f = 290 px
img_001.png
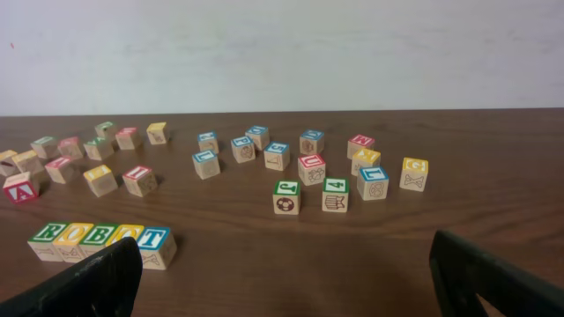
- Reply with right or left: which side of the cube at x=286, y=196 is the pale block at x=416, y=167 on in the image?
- right
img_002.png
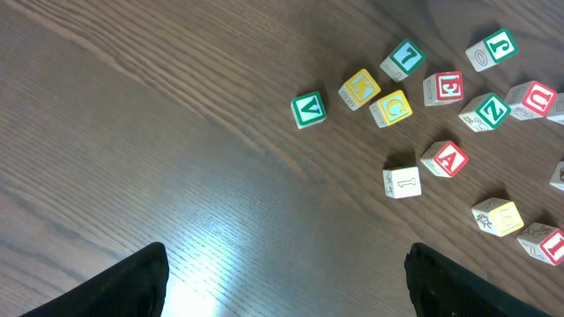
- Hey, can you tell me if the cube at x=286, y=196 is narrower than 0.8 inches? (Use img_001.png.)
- nope
